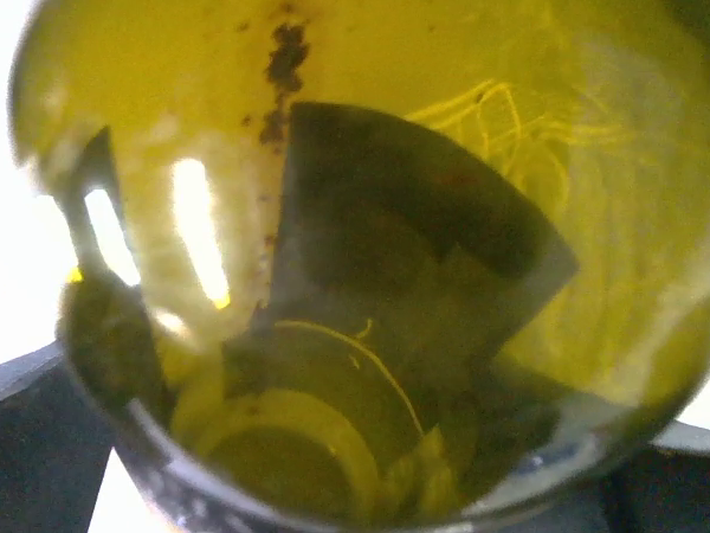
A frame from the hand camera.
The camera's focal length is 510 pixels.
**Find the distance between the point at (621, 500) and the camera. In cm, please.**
I'd estimate 6.9 cm.

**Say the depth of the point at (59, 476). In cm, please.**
I'd say 9.7 cm.

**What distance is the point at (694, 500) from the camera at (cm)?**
It's 5.9 cm away.

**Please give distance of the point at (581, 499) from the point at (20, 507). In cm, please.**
About 9.1 cm.

